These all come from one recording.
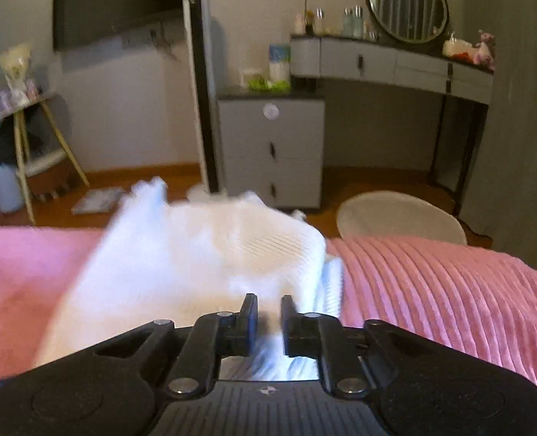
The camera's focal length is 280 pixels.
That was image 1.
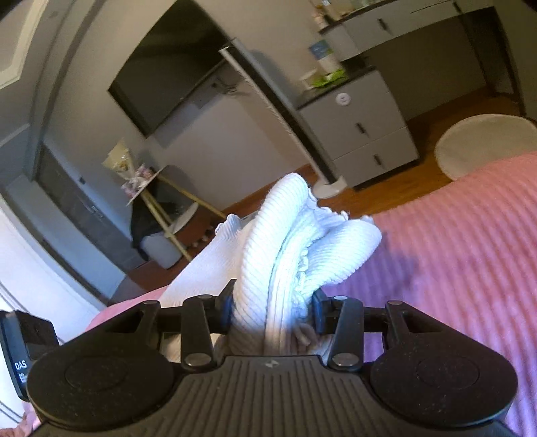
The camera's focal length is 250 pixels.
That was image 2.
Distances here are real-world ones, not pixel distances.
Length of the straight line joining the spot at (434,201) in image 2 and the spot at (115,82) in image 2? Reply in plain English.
Around 205 cm.
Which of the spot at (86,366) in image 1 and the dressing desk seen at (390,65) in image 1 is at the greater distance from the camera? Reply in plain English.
The dressing desk seen at (390,65) in image 1 is farther.
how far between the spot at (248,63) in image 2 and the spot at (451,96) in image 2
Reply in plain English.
roughly 119 cm
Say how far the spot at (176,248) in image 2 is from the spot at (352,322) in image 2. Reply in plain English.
223 cm
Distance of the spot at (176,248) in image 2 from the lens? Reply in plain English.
About 212 cm.
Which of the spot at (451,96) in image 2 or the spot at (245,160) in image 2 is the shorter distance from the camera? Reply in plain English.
The nearer one is the spot at (451,96) in image 2.
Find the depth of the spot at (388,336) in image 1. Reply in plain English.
It's roughly 8 cm from the lens.
